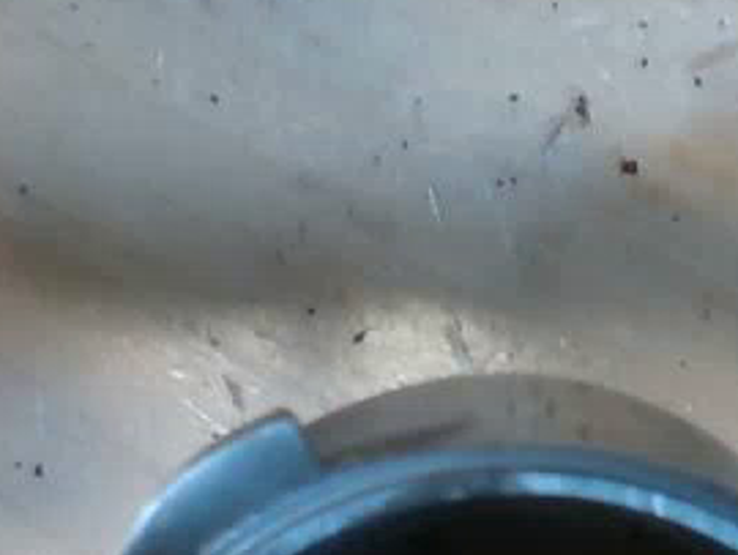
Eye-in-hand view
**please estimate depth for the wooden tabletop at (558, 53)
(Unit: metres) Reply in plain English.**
0.219 metres, roughly.

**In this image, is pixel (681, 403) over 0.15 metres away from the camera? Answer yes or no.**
Yes

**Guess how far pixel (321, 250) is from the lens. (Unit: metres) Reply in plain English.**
It's roughly 0.233 metres from the lens.

